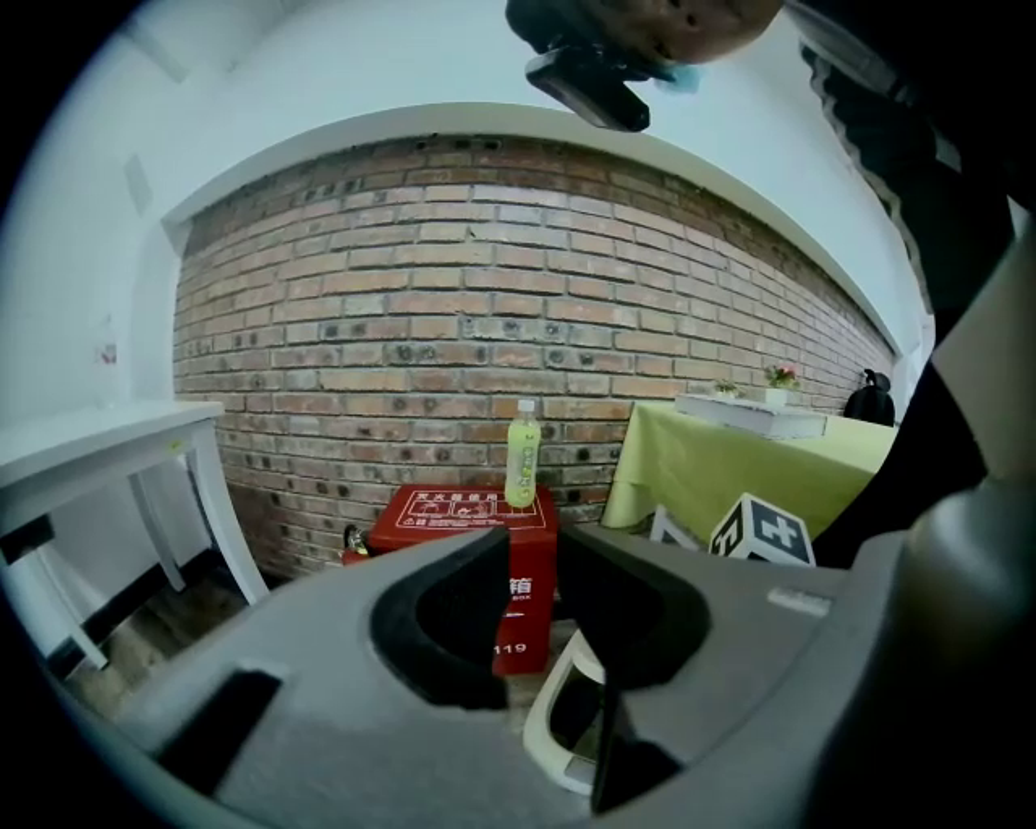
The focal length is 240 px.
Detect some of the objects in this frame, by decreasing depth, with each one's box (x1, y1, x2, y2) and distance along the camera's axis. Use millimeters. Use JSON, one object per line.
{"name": "potted flower plant", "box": [714, 379, 743, 400], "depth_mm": 520}
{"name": "green drink bottle", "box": [505, 400, 541, 508], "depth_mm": 456}
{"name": "red fire extinguisher box", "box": [367, 484, 557, 675], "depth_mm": 441}

